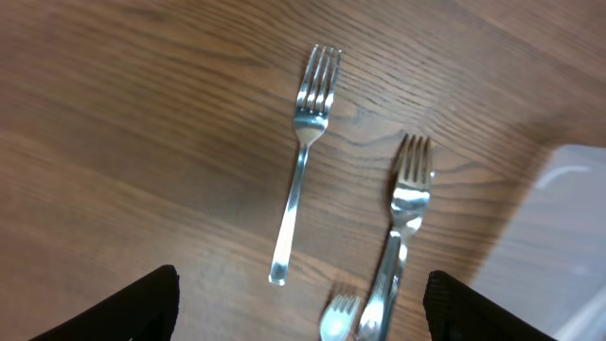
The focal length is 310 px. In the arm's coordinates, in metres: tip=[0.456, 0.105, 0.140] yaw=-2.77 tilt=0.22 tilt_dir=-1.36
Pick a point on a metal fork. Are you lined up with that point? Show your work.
Metal fork: pixel (342, 309)
Going straight down, the gripper lands at: (296, 173)
Offset right in the picture: about 0.040 m
Offset up in the picture: about -0.122 m
Picture right, in the arm's axes = (cos(yaw), sin(yaw)) = (cos(-2.77), sin(-2.77)) = (-0.932, -0.363)
Picture up, in the arm's axes = (-sin(yaw), cos(yaw)) = (0.363, -0.932)
Move = offset right * picture right + offset up * picture up = 0.040 * (-0.932, -0.363) + (-0.122) * (0.363, -0.932) = (-0.082, 0.099) m
Target = tip + move = (0.456, 0.105) + (-0.082, 0.099) = (0.374, 0.204) m
Length of the move = sqrt((-0.082)^2 + 0.099^2) = 0.129 m
Lined up (within 0.02 m)? 0.129 >= 0.02, so no
